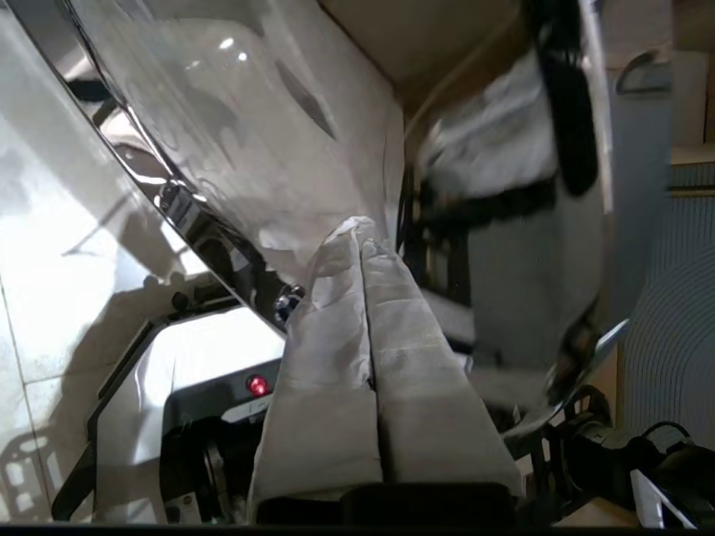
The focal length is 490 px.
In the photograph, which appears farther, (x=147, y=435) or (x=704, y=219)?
(x=704, y=219)

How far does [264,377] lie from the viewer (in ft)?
2.301

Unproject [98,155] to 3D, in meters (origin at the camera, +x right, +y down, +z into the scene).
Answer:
(-0.443, -0.194, 0.787)

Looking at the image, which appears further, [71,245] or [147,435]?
[71,245]

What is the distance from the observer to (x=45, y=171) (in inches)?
29.60

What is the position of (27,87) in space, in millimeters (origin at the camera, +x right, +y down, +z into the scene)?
(-536, -294, 732)

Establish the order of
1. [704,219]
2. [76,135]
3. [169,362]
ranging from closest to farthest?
[169,362]
[76,135]
[704,219]

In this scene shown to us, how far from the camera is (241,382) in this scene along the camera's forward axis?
2.264 feet

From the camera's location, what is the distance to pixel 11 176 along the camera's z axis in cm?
72.8

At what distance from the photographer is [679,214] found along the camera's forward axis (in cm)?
114.6

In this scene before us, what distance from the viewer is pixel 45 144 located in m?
0.749

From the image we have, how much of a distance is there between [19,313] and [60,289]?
7.3 centimetres

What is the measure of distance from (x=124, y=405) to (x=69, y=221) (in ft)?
1.159

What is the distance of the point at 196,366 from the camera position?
2.143ft

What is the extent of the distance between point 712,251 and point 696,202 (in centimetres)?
11.0

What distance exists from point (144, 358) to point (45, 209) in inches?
13.74

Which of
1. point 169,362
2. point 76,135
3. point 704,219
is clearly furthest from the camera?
point 704,219

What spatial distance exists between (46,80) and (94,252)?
0.947 ft

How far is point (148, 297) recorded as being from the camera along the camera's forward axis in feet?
2.766

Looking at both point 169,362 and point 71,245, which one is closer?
point 169,362

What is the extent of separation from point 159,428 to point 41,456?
325mm

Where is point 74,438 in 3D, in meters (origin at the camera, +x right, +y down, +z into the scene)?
(-0.503, 0.303, 0.803)

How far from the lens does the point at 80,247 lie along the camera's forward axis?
2.568 feet
